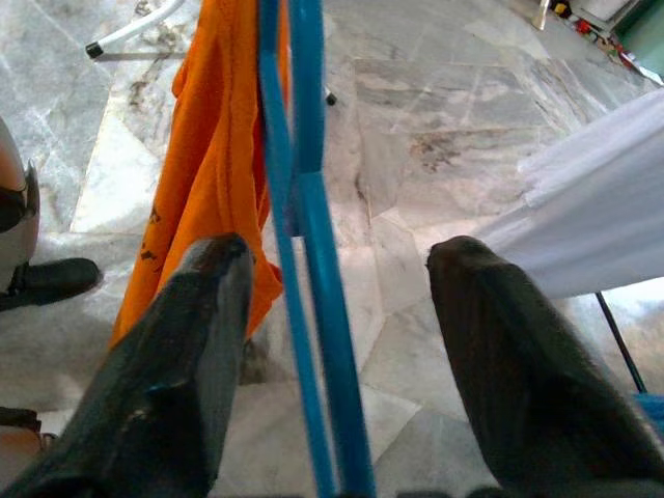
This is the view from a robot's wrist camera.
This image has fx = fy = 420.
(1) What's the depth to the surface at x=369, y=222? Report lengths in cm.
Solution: ~99.0 cm
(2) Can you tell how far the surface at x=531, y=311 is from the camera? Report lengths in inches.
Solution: ~2.6 in
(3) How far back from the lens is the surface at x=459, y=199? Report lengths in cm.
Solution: ~113.7 cm
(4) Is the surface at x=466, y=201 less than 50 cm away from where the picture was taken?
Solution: No
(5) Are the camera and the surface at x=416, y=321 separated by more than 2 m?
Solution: No
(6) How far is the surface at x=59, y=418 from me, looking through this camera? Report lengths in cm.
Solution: ~61.8 cm
